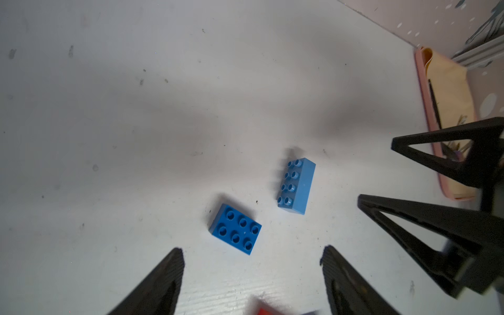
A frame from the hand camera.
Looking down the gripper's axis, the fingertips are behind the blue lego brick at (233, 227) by 3 in.
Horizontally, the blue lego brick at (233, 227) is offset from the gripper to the left.
